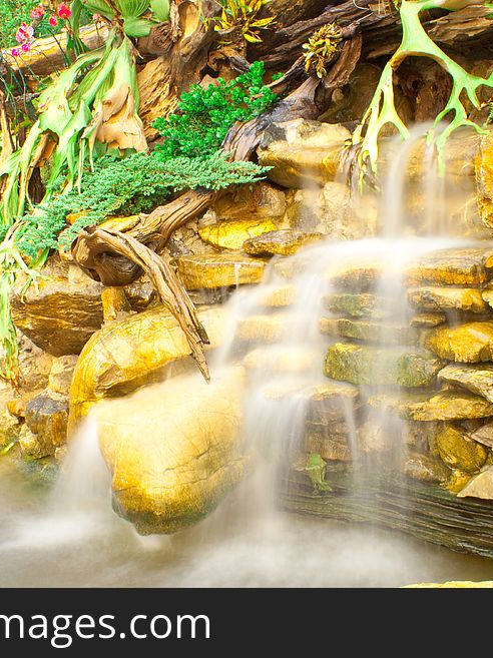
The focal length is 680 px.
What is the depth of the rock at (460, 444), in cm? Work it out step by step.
Opposite edges: (434, 428), (481, 467)
Real size ≈ 34.8 cm
Apparent size = √((481 − 434)² + (467 − 428)²) = 61 px
Distance from the camera = focal length × real size ÷ apparent size = 680 × 34.8 ÷ 61 = 387.9 cm
